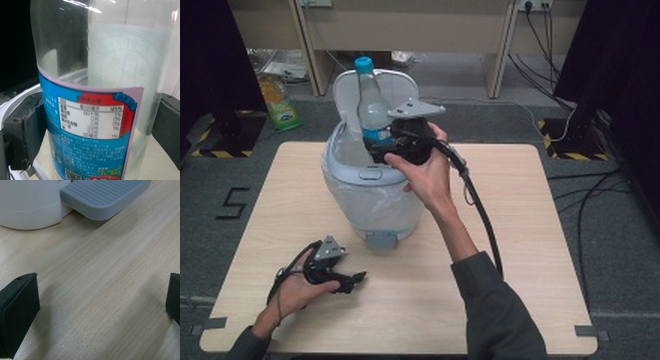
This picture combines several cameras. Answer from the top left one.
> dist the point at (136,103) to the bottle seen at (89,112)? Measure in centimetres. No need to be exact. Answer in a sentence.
In the real scene, the point at (136,103) and the bottle seen at (89,112) are separated by 2 centimetres, point to point.
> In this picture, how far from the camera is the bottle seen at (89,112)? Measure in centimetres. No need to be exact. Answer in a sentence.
Relative to the camera, the bottle seen at (89,112) sits at a depth of 6 centimetres.
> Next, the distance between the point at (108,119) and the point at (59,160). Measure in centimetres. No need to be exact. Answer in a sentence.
The point at (108,119) and the point at (59,160) sit about 4 centimetres from each other.
